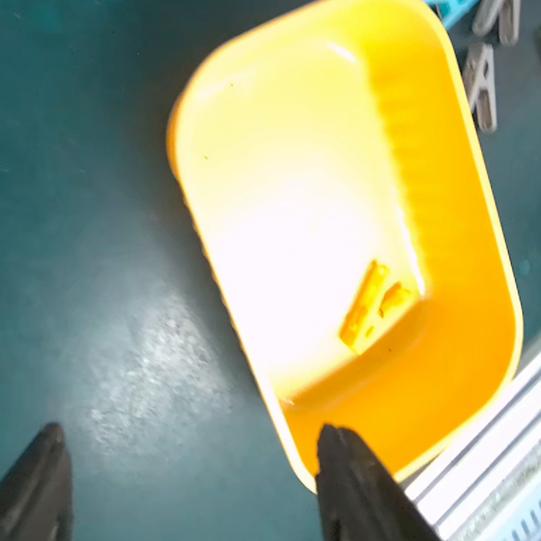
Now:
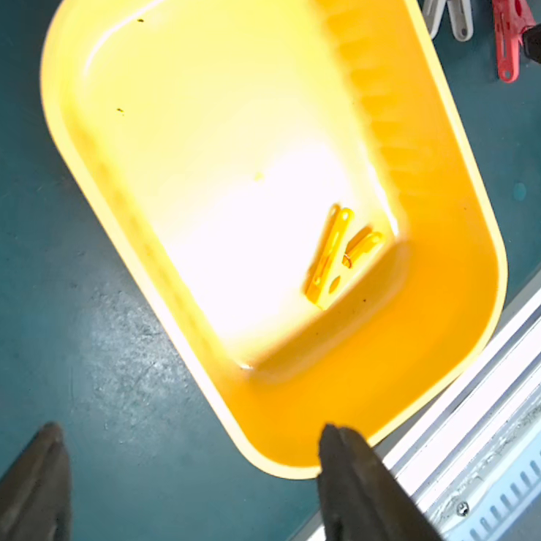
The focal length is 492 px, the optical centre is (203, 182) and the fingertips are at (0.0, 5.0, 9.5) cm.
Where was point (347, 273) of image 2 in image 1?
[380, 323]
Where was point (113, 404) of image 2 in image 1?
[165, 422]
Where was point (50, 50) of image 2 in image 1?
[186, 106]
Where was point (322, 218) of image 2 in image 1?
[360, 271]
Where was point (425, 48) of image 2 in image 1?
[472, 142]
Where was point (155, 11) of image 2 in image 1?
[246, 79]
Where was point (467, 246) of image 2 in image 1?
[487, 311]
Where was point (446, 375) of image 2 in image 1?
[457, 428]
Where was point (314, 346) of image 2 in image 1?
[345, 387]
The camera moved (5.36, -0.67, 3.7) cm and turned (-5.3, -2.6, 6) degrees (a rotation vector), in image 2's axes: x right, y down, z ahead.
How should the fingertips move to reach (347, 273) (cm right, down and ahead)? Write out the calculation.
Same point in image 1: (380, 323)
Lens distortion: small
Corrected for the turn = (380, 323) rotated by (5.3, 2.6, -6) degrees = (413, 257)
Disparity in x = 413 - 347 = 66 px
Pixels from centre = 413 - 203 = 210 px
Depth = (focal length × move right - pixels from centre × move ahead) / disparity = (492 × 5.36 - 210 × 3.7) / 66 = (2637.12 - 777) / 66 = 1860.12 / 66 = 28.2 cm
Right of the camera ≈ 8.3 cm
Down from the camera ≈ 4.9 cm
Offset = (right, down, depth) - fingertips = (8.3, 4.9, 28.2) - (0.0, 5.0, 9.5) = (8.3, -0.1, 18.7) cm
If I closed now, would that point be between the fingertips? no
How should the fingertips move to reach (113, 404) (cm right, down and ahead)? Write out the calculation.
Same point in image 1: (165, 422)
Lens distortion: small
Corrected for the turn = (165, 422) rotated by (5.3, 2.6, -6) degrees = (210, 369)
Disparity in x = 210 - 113 = 97 px
Pixels from centre = 210 - 203 = 7 px
Depth = (focal length × move right - pixels from centre × move ahead) / disparity = (492 × 5.36 - 7 × 3.7) / 97 = (2637.12 - 25.9) / 97 = 2611.22 / 97 = 26.9 cm
Right of the camera ≈ -4.9 cm
Down from the camera ≈ 11.4 cm
Offset = (right, down, depth) - fingertips = (-4.9, 11.4, 26.9) - (0.0, 5.0, 9.5) = (-4.9, 6.4, 17.4) cm
If I closed now, would that point be between the fingertips? no
